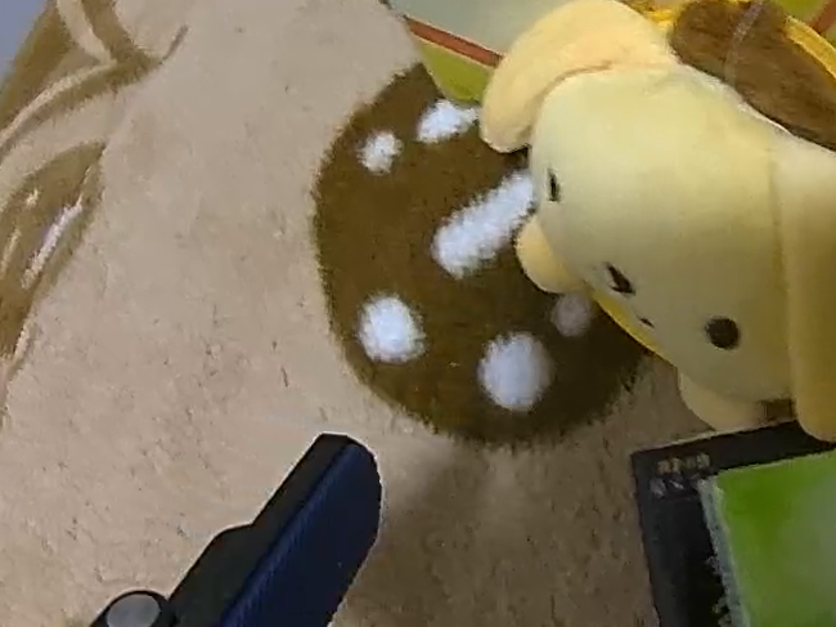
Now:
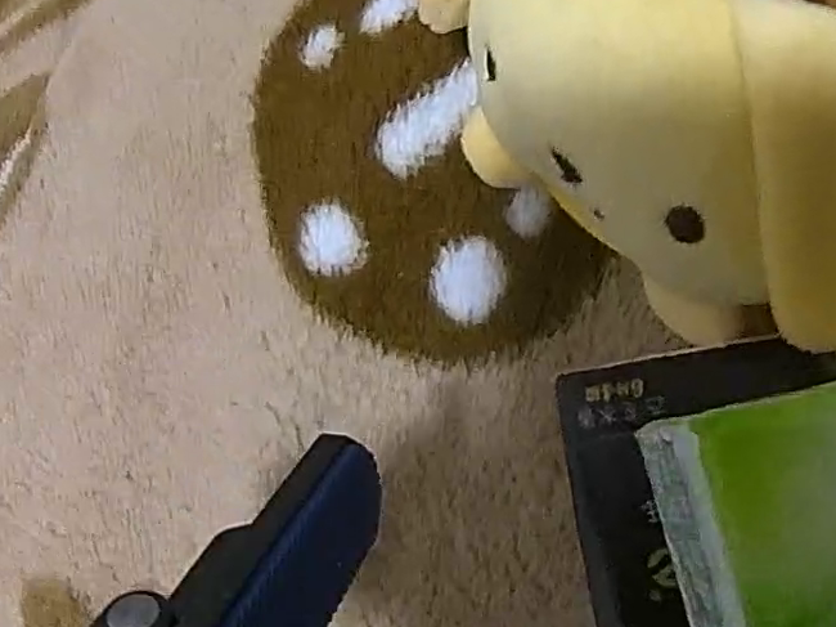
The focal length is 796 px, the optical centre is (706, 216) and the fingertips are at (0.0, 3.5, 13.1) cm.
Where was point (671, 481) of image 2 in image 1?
[714, 541]
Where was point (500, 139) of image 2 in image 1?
[556, 251]
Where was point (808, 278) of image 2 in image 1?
[825, 379]
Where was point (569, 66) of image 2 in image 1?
[625, 194]
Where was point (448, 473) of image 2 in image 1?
[493, 542]
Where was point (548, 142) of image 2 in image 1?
[604, 258]
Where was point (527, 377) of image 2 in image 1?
[569, 459]
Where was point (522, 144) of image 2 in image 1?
[579, 258]
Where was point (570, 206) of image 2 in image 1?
[616, 313]
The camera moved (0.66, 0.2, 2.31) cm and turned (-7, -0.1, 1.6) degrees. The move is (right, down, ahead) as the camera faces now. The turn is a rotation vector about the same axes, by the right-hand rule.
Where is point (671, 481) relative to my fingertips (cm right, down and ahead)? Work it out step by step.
Same point in image 1: (714, 541)
Lens distortion: large, but it mostly cancels out here
Without the rotation = (714, 541) rotated by (7, 0.1, -1.6) degrees = (722, 432)
Disparity in x = 722 - 671 = 51 px
Pixels from centre = 722 - 706 = 16 px
Depth = (focal length * move right - pixels from centre * move ahead) / disparity = (796 * 0.66 - 16 * 2.31) / 51 = (525.36 - 36.96) / 51 = 488.4 / 51 = 9.6 cm
Right of the camera = (x - centre x) * depth / focal length = (671 - 706) * 9.6 / 796 = -0.4 cm
Down from the camera = (y - centre y) * depth / focal length = (481 - 216) * 9.6 / 796 = 3.2 cm
From the fingertips = (right, down, depth) - fingertips = (-0.4, 3.2, 9.6) - (0.0, 3.5, 13.1) = (-0.4, -0.3, -3.5) cm
Between the fingers? maybe
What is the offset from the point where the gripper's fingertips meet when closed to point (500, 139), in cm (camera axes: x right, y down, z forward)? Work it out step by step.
Same point in image 1: (556, 251)
Lens distortion: small
Without the rotation = (556, 251) rotated by (7, 0.1, -1.6) degrees = (557, 158)
Disparity in x = 557 - 500 = 57 px
Pixels from centre = 557 - 706 = -149 px
Depth = (focal length * move right - pixels from centre * move ahead) / disparity = (796 * 0.66 - (-149) * 2.31) / 57 = (525.36 - (-344.19)) / 57 = 869.55 / 57 = 15.3 cm
Right of the camera = (x - centre x) * depth / focal length = (500 - 706) * 15.3 / 796 = -4.0 cm
Down from the camera = (y - centre y) * depth / focal length = (139 - 216) * 15.3 / 796 = -1.5 cm
From the fingertips = (right, down, depth) - fingertips = (-4.0, -1.5, 15.3) - (0.0, 3.5, 13.1) = (-4.0, -5.0, 2.2) cm
Between the fingers? no
